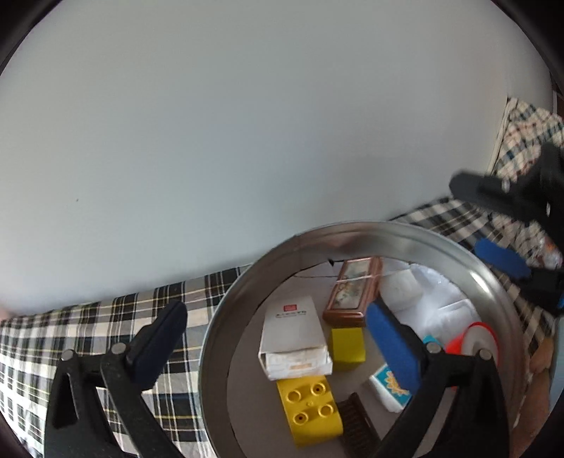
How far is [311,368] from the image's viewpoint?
11.3 centimetres

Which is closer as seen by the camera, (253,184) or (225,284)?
(253,184)

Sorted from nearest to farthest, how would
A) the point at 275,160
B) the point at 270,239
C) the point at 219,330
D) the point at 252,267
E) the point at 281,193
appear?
the point at 219,330 < the point at 252,267 < the point at 275,160 < the point at 281,193 < the point at 270,239

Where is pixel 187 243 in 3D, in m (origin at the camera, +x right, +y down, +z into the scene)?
(-0.101, 0.003, 0.233)

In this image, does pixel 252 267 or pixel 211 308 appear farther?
pixel 211 308

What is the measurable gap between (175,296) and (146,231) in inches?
3.28

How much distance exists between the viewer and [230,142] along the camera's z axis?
0.18 metres

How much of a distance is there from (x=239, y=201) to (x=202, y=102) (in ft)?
0.36

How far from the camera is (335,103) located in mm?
181

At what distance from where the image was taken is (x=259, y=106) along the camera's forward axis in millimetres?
168

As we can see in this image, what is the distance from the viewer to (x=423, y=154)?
252 millimetres

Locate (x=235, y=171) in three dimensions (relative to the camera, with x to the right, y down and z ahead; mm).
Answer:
(-39, -69, 202)

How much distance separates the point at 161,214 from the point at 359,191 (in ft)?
0.78

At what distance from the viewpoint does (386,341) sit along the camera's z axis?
0.262ft

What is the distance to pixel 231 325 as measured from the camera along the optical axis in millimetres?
159

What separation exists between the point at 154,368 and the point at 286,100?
0.22 metres

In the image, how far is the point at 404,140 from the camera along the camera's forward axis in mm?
229

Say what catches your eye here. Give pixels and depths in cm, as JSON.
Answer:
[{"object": "yellow brick", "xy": [310, 410], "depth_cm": 10.0}, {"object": "white box", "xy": [294, 338], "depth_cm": 12.3}, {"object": "small yellow cube", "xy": [347, 344], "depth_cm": 14.1}, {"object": "tin", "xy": [212, 338], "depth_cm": 13.0}]
